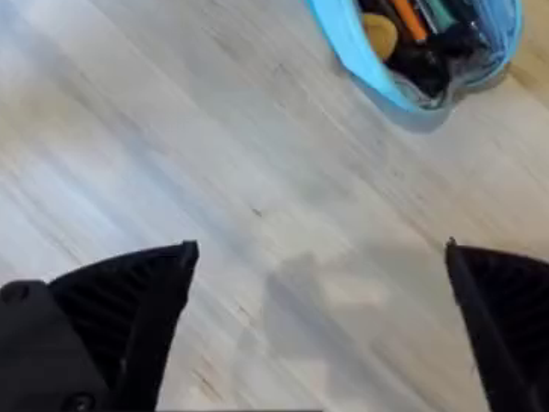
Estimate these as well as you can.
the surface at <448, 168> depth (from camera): 41.6 cm
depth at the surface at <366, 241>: 42.4 cm
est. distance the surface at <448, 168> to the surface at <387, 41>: 10.6 cm
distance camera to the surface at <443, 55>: 39.2 cm
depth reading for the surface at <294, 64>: 43.6 cm
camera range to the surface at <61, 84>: 46.4 cm
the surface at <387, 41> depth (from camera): 39.2 cm
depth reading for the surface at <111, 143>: 45.7 cm
